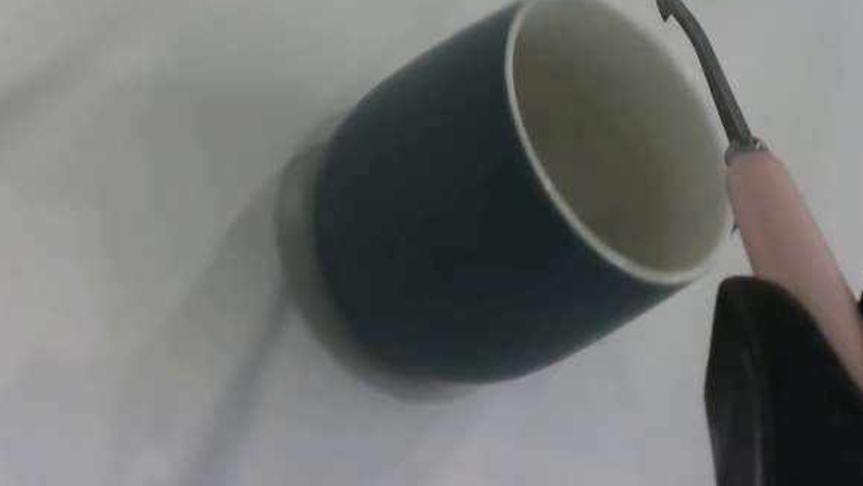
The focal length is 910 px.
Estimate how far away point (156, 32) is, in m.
0.256
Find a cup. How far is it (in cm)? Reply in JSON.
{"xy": [521, 190], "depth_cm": 20.1}
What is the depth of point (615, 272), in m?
0.204
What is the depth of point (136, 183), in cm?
23.2
